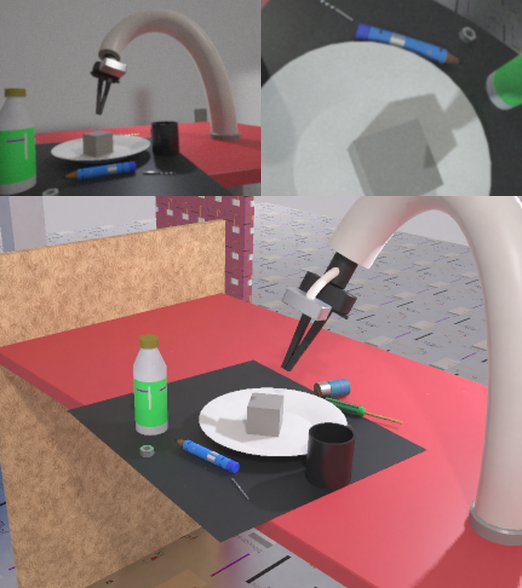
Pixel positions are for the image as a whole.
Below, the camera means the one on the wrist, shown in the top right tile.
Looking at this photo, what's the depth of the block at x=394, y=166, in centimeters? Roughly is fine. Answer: Its depth is about 16 centimeters.
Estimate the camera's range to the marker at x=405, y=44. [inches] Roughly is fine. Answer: Roughly 10 inches from the viewpoint.
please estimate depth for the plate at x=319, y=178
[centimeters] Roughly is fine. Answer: I'd estimate 19 centimeters.
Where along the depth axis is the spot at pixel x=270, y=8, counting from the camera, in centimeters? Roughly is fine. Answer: About 24 centimeters from the camera.
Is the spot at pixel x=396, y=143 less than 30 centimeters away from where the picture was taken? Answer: yes
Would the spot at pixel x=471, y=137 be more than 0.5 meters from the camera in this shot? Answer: no
